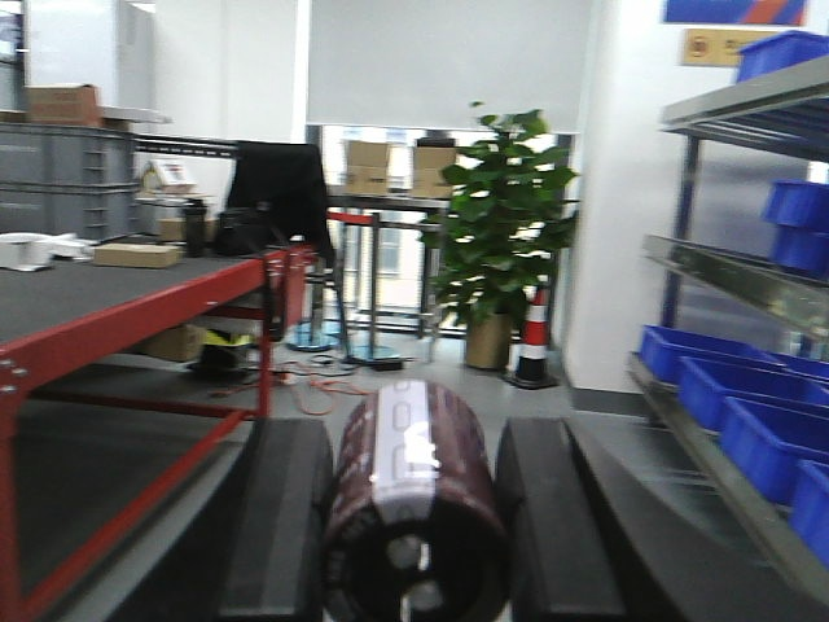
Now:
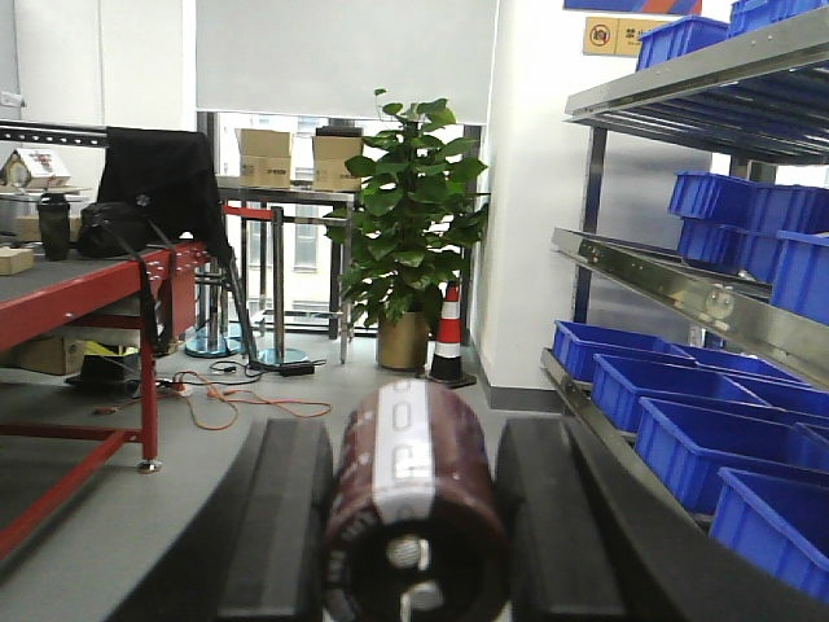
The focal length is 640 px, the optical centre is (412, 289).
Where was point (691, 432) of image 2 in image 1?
[776, 429]
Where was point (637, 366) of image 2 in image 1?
[725, 369]
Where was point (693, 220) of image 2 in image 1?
[789, 228]
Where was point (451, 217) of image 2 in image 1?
[540, 223]
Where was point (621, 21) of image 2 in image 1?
[721, 32]
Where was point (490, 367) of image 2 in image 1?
[574, 369]
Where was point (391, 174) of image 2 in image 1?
[484, 182]
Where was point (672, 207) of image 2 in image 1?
[768, 215]
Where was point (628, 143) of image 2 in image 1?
[725, 151]
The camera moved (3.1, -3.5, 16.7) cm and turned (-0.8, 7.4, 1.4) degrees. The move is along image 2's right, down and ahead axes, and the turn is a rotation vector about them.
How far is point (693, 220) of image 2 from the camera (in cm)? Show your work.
In image 1: (789, 228)
Lens distortion: small
Corrected for the turn = (789, 228) rotated by (0.8, -7.4, -1.4) degrees = (684, 215)
Parallax in x = 684 - 693 = -9 px, too small to triangulate
Estimated depth: about 234.8 cm
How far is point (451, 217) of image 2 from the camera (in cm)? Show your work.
In image 1: (540, 223)
Lens distortion: small
Corrected for the turn = (540, 223) rotated by (0.8, -7.4, -1.4) degrees = (454, 213)
Parallax in y = 213 - 217 = -4 px, too small to triangulate
Estimated depth: about 314.9 cm
